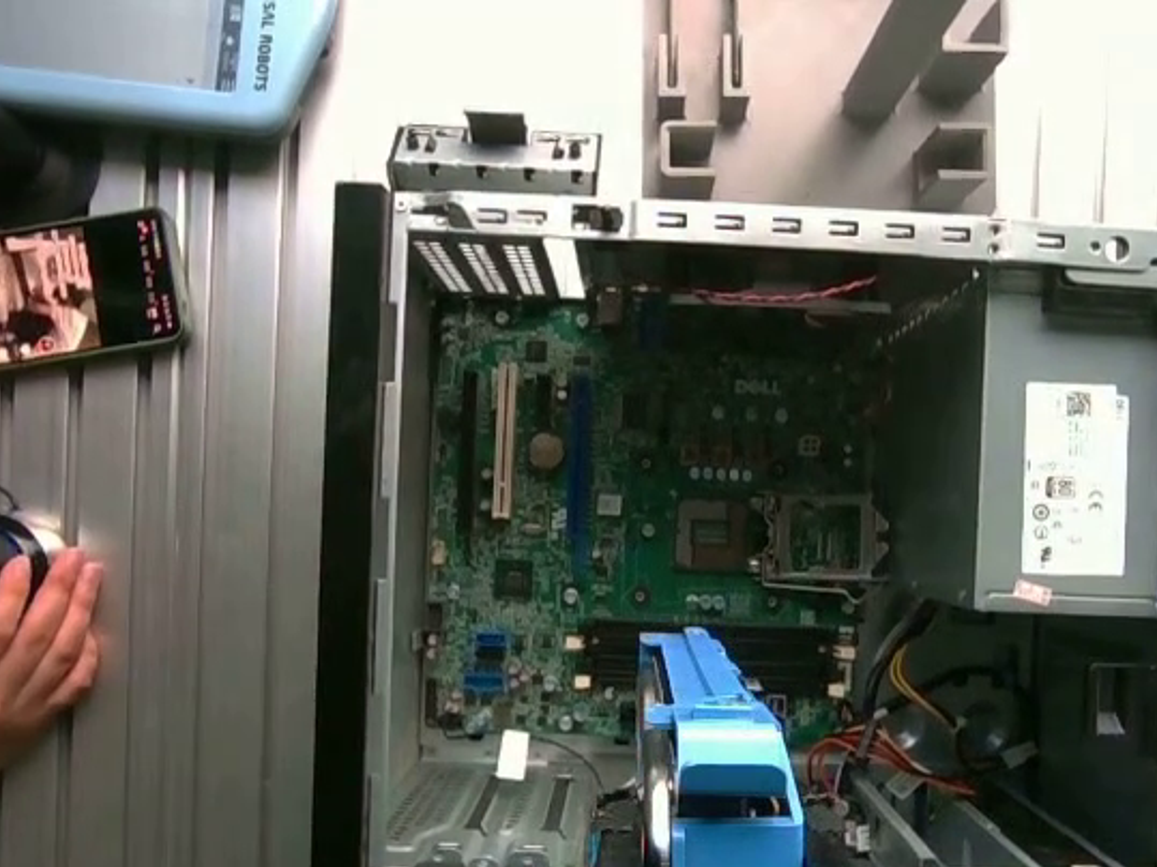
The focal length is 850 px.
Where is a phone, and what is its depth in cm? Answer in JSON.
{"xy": [74, 286], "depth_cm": 47.8}
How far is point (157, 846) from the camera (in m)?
0.492
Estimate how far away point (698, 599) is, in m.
0.480
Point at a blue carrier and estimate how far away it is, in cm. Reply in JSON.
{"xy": [728, 840], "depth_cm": 13.4}
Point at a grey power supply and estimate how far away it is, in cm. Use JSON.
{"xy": [1061, 475], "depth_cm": 34.3}
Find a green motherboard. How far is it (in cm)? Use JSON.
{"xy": [634, 494], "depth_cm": 47.9}
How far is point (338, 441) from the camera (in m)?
0.320
